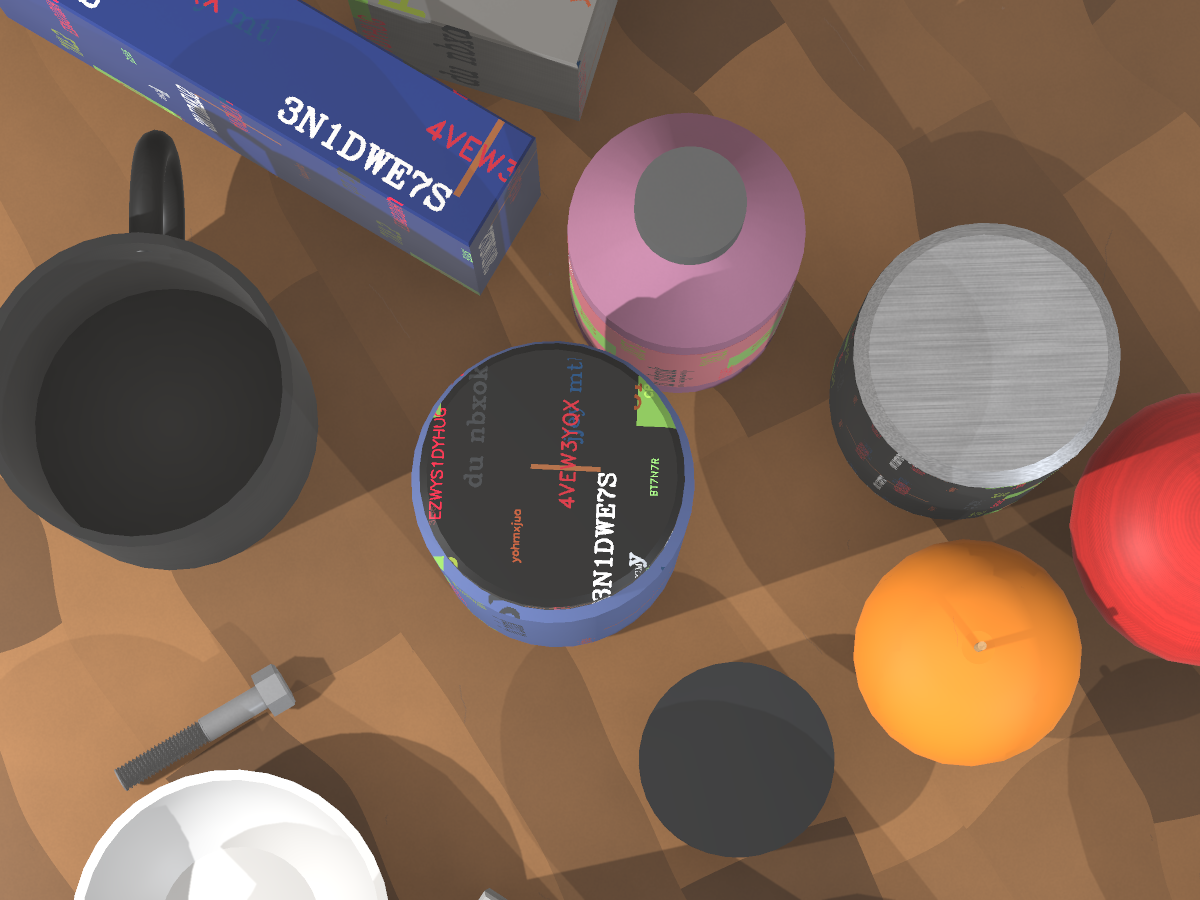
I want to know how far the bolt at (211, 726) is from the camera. 106.0 centimeters
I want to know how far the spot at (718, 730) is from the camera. 104.8 centimeters
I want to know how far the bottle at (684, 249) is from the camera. 93.7 centimeters
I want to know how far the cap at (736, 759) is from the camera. 104.7 centimeters
